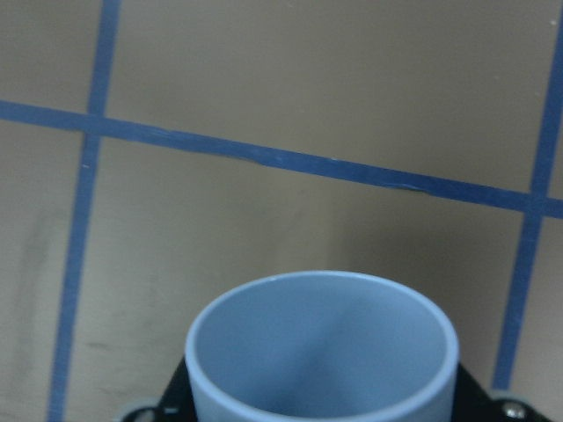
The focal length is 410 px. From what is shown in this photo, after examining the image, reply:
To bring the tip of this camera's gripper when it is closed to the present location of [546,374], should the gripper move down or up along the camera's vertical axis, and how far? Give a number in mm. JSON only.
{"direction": "down", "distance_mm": 28}

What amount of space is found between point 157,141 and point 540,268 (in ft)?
0.694

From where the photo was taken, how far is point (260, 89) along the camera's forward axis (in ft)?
0.697

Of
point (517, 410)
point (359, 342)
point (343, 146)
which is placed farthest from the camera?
point (343, 146)

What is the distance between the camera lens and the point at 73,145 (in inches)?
8.59

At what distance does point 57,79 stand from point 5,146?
4.6 centimetres

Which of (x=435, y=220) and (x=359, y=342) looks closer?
(x=359, y=342)

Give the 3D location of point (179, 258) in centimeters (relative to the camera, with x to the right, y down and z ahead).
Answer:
(-5.6, 2.4, 21.9)

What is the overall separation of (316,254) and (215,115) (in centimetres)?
9.0

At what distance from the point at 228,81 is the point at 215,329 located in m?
0.129

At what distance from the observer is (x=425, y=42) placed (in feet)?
0.681

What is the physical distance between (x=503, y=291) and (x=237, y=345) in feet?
0.487

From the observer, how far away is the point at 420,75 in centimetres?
20.9

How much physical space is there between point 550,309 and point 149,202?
219mm

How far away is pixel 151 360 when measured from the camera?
0.223 m

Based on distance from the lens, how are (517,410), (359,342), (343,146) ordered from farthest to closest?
(343,146) > (359,342) > (517,410)

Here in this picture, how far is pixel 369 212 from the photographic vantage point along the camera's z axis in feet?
0.701

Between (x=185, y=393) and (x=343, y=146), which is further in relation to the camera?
(x=343, y=146)

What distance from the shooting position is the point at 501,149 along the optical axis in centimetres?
20.9

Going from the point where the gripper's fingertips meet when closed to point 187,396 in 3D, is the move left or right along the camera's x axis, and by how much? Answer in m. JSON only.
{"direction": "left", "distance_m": 0.040}

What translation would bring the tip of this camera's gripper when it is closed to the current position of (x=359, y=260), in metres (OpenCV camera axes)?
(0.028, -0.032, 0.055)

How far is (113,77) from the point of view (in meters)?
0.215

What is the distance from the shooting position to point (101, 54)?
0.705 feet

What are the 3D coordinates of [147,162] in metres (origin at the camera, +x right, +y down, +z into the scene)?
(-0.072, -0.027, 0.217)

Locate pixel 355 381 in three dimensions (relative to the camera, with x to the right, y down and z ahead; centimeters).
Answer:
(2.7, 6.2, 14.9)

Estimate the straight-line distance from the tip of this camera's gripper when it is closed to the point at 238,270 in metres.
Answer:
0.073
